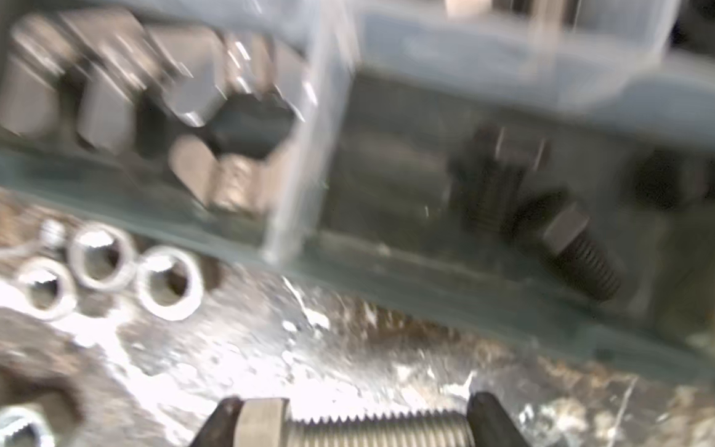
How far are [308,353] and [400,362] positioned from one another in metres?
0.034

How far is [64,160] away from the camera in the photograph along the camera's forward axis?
146mm

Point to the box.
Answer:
(472, 303)

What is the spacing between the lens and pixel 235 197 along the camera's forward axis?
0.136 m

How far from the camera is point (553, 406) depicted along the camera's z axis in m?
0.151

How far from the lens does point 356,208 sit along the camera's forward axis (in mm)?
150

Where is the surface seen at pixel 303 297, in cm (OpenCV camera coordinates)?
(-2.0, 2.5, 15.6)

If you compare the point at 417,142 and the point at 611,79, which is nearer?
the point at 611,79

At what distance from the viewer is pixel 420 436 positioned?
0.275ft

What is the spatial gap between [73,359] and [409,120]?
0.507 ft

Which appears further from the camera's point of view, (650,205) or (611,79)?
(650,205)

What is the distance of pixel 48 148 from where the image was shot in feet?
0.480

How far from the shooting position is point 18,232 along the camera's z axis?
0.165m

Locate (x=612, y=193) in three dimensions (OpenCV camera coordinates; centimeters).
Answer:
(8.8, -1.0, 14.3)

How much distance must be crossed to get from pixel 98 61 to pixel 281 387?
0.127m

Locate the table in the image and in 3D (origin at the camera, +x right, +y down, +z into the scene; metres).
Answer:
(407, 360), at (0.018, 0.045, 0.154)

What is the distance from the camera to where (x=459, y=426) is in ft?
0.275

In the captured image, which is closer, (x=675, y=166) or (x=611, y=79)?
(x=611, y=79)

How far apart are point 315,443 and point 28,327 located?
0.482 ft
